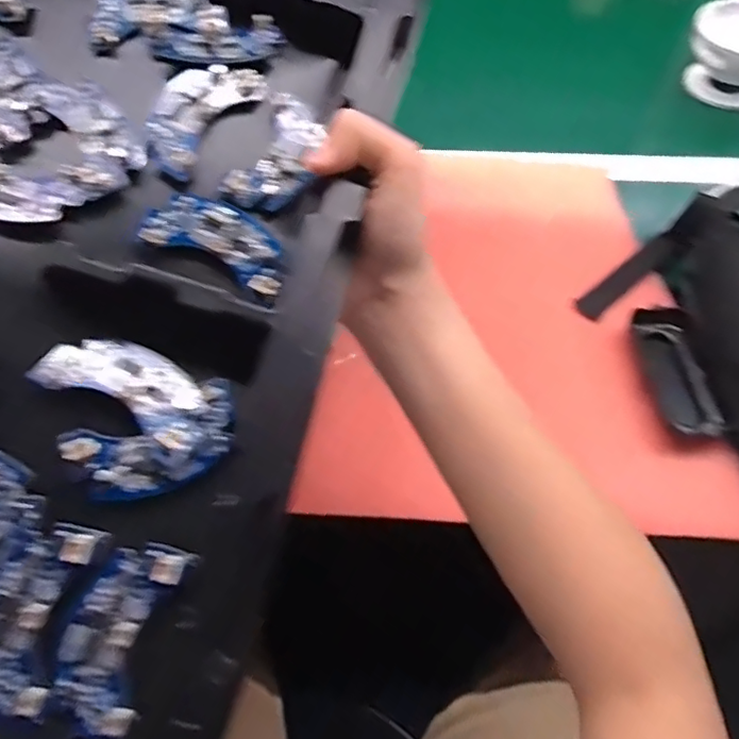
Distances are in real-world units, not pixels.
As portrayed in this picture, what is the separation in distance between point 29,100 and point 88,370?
125 millimetres

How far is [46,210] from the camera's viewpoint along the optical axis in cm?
23.8

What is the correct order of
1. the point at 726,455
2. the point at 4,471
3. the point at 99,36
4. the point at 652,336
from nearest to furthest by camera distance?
1. the point at 4,471
2. the point at 99,36
3. the point at 726,455
4. the point at 652,336

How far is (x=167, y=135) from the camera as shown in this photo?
0.255m

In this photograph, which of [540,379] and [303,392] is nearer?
[303,392]

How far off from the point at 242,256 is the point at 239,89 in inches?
3.25

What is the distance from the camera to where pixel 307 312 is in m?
0.254

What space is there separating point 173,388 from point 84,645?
96 millimetres

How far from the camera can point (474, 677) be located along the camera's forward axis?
0.658 meters

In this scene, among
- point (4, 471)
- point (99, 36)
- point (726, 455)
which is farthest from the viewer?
point (726, 455)

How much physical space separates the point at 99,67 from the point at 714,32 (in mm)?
689

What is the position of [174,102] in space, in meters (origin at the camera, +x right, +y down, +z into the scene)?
(-0.088, -0.122, 0.257)

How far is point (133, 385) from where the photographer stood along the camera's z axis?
0.235 metres

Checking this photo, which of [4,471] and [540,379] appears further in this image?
[540,379]

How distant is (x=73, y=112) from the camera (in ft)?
0.828

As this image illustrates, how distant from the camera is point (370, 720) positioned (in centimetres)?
67.4

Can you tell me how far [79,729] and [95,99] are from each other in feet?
0.812

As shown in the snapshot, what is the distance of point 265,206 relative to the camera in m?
0.266

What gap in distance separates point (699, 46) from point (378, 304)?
637mm

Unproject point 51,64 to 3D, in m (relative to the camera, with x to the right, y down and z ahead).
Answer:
(-0.150, -0.145, 0.266)

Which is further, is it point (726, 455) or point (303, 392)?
point (726, 455)

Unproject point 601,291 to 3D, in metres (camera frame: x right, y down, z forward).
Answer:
(0.205, -0.071, 0.517)

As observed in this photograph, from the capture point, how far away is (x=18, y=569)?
22.1cm
